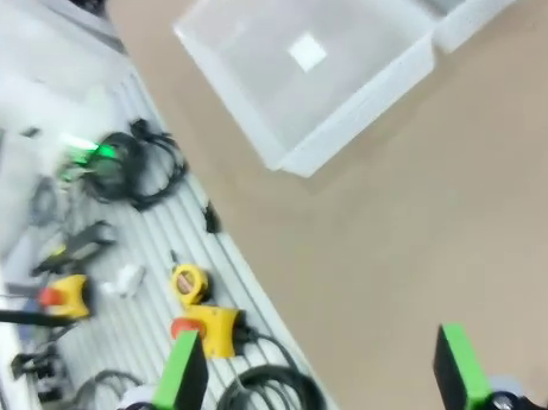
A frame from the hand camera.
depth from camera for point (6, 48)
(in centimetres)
149.4 cm

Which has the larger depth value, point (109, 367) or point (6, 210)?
point (6, 210)

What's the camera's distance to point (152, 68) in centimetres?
67.4 cm

